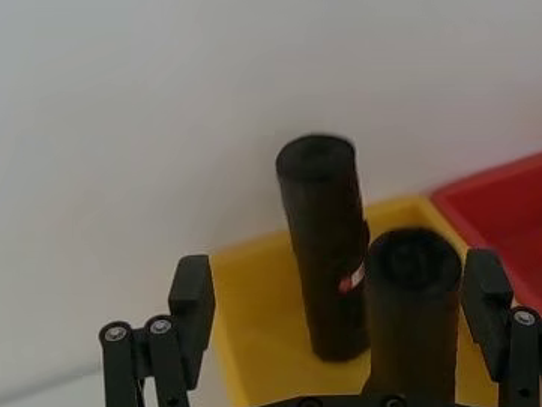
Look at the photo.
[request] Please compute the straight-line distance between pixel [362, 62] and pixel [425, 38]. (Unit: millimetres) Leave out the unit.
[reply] 47
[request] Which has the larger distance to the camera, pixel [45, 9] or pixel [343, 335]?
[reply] pixel [343, 335]
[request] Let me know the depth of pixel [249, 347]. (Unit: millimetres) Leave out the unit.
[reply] 445
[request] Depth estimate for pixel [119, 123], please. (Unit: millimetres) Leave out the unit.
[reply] 355
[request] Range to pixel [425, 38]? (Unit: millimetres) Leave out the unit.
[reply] 382
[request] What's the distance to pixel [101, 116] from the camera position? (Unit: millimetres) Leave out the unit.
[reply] 350
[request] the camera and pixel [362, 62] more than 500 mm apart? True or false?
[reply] False
